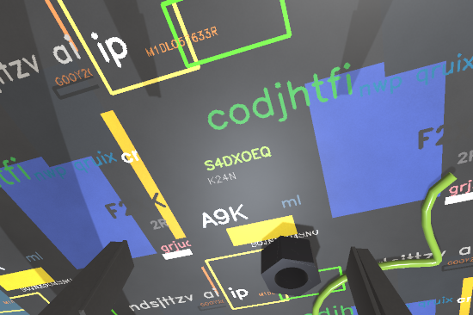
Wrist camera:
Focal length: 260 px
<question>From the jaws, how far left or right is the nut?</question>
<answer>right by 2.8 cm</answer>
<question>What two moves in the plane normal to the approach direction would put the TCP in line with the spot at pixel (34, 114)?</question>
<answer>left by 12.4 cm, then up by 3.7 cm</answer>
<question>How far ahead of the fingertips, along the approach axis, is the nut?</question>
<answer>5.1 cm</answer>
<question>How far does the TCP still need to travel forward to reach the level of the spot at pixel (34, 114)?</question>
<answer>6.5 cm</answer>
<question>How far in front of the end effector tip, along its axis, is the spot at pixel (463, 30)?</question>
<answer>6.8 cm</answer>
<question>The spot at pixel (463, 30) sideways from the fingers: how far?</question>
<answer>right by 10.8 cm</answer>
